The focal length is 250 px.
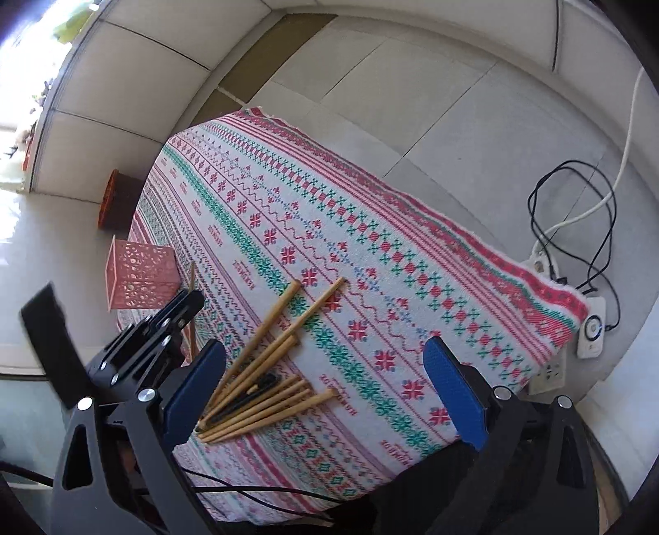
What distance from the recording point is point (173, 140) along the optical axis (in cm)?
39.1

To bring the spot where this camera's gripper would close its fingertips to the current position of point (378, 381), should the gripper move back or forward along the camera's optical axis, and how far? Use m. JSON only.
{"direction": "forward", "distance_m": 0.033}

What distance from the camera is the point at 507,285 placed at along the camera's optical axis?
137 mm

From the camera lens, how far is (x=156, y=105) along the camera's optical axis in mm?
736

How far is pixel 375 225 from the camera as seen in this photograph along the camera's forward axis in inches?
6.76

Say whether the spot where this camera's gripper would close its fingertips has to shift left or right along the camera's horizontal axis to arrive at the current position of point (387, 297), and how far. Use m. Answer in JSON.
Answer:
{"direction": "right", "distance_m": 0.040}

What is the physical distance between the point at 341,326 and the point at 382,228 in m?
0.08

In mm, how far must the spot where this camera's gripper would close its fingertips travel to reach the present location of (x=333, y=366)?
63

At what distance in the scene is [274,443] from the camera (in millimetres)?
209

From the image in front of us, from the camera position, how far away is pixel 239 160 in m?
0.26

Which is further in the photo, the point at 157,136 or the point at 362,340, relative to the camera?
the point at 157,136

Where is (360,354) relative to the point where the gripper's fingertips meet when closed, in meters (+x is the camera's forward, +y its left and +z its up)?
(0.042, -0.024, -0.021)

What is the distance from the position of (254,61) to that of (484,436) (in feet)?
3.90

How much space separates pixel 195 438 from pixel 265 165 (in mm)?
395

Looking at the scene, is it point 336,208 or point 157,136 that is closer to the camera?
point 336,208

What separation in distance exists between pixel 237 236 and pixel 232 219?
0.02 m

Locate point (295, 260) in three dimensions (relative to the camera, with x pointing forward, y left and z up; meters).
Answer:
(0.207, 0.024, 0.009)

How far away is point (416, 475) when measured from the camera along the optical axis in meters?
0.14

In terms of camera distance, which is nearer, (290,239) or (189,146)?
(290,239)

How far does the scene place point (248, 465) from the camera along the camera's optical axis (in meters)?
0.23

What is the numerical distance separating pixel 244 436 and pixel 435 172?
0.49 metres

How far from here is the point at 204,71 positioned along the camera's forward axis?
2.471 ft

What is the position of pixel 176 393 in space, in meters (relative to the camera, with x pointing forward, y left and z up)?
(0.069, 0.051, -0.042)

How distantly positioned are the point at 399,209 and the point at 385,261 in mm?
43

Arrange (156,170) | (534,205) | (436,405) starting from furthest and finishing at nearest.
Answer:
(156,170) → (534,205) → (436,405)

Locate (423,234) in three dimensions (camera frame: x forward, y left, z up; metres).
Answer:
(0.159, -0.066, 0.025)

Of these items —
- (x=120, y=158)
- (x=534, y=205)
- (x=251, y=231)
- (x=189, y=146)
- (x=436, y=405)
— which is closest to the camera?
(x=436, y=405)
